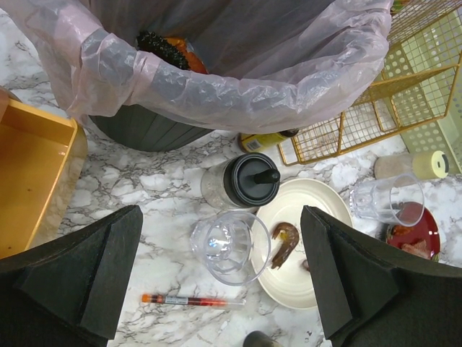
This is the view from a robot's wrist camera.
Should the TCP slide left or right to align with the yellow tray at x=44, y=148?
left
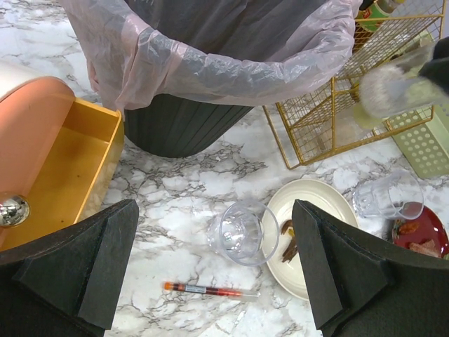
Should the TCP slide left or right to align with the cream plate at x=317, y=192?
right
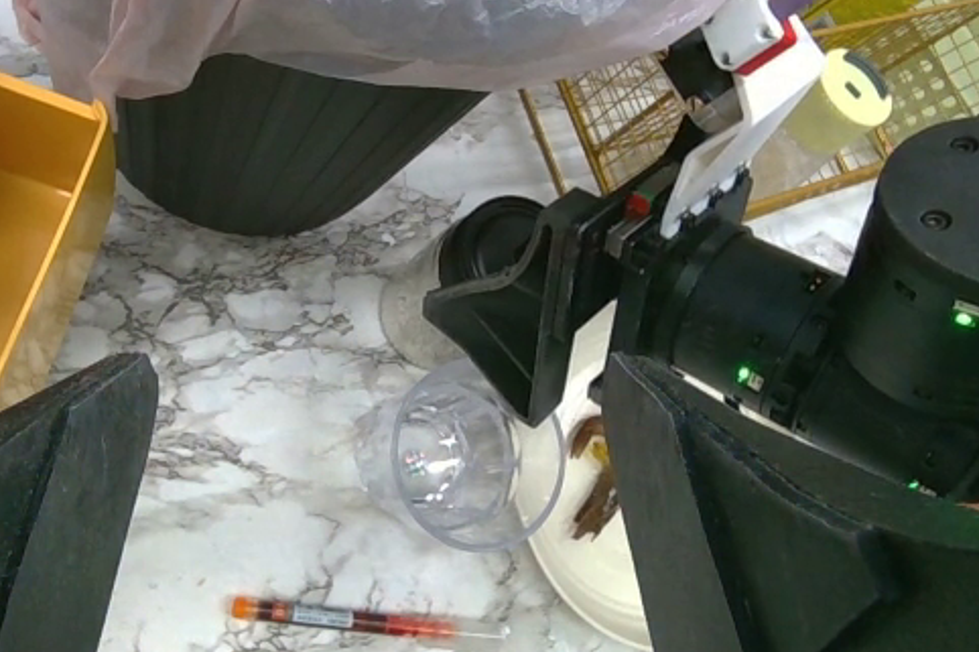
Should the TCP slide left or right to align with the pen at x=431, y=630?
right
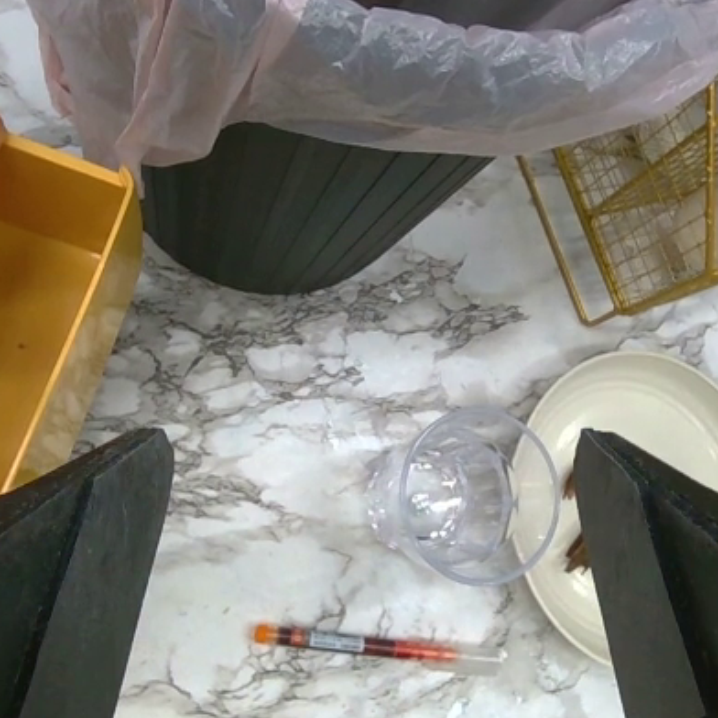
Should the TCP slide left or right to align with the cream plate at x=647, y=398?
right
